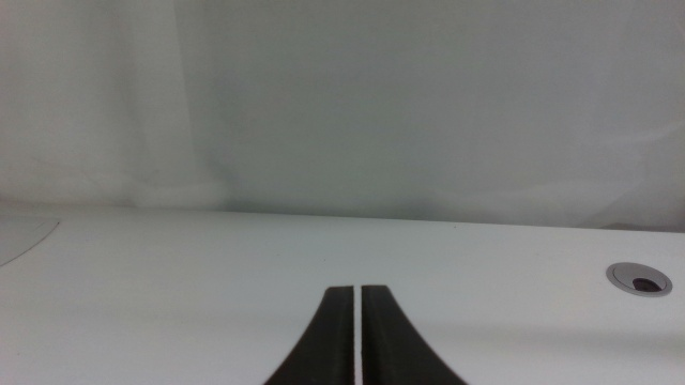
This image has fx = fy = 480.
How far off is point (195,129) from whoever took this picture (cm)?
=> 59.0cm
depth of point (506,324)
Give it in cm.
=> 41.2cm
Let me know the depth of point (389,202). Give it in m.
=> 0.611m
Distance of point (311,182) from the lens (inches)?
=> 24.0in
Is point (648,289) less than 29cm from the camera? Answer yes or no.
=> no
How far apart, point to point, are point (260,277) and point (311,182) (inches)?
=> 6.4in
